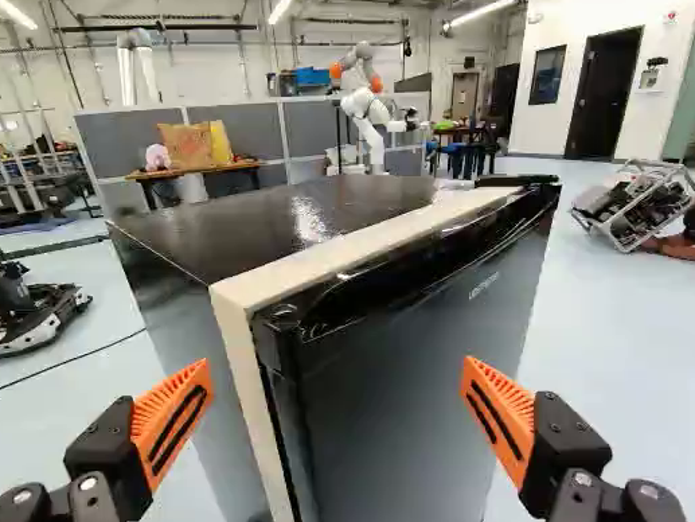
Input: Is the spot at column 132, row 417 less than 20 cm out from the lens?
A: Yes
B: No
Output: A
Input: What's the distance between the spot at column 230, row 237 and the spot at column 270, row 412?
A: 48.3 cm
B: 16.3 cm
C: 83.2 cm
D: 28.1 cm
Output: B
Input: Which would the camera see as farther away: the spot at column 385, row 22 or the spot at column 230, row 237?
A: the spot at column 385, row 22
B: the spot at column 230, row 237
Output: A
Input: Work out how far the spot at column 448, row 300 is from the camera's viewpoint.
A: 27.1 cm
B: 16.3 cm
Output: A
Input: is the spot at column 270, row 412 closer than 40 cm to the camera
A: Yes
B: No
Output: A
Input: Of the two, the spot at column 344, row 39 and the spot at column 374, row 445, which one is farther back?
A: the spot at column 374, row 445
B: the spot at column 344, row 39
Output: B
